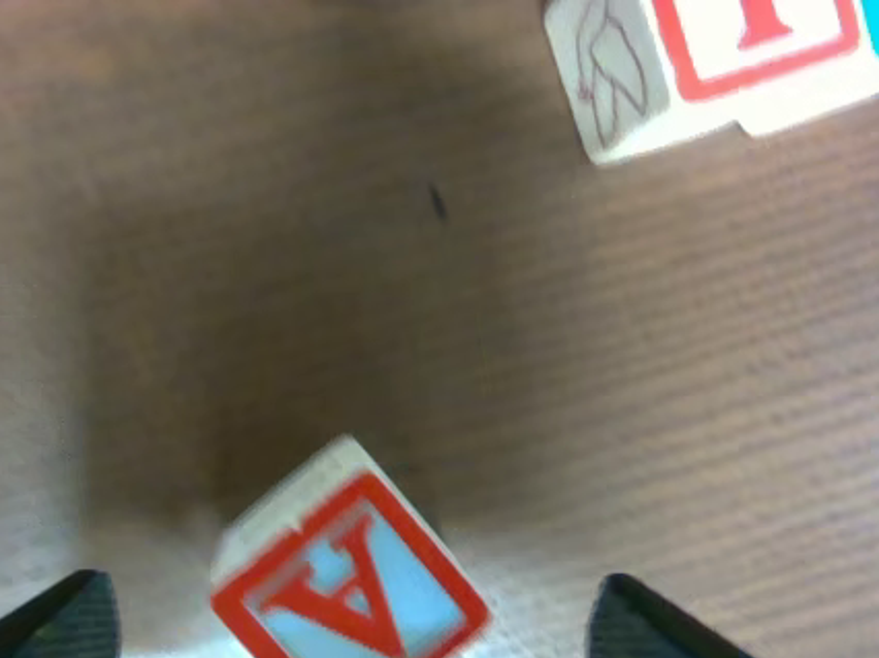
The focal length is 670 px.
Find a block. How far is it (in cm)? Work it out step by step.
Position in the image: (349, 605)
Edges: (256, 657), (424, 523)
Apparent size = sqrt((424 - 256)**2 + (657 - 523)**2) = 215 px
True size ~ 2.9 cm
Distance = focal length * true size / apparent size = 670 * 2.9 / 215 = 9.0 cm
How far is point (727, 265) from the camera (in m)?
0.127
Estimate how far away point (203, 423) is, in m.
0.121
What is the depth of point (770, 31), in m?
0.094
